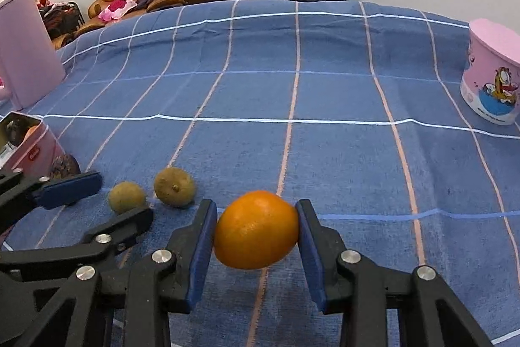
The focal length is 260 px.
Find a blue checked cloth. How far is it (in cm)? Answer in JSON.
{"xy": [338, 106], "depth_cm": 23.0}
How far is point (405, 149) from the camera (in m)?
0.176
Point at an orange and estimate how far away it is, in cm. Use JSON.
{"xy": [258, 228], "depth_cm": 10.0}
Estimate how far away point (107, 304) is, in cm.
6.1
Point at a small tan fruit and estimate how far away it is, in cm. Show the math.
Position in the image: (173, 186)
Edges: (169, 205), (180, 169)
Apparent size = sqrt((180 - 169)^2 + (205 - 169)^2) = 38 px
Actual size ≈ 2.5 cm
Depth = focal length * actual size / apparent size = 260 * 2.5 / 38 = 17.1 cm
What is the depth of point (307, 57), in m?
0.300
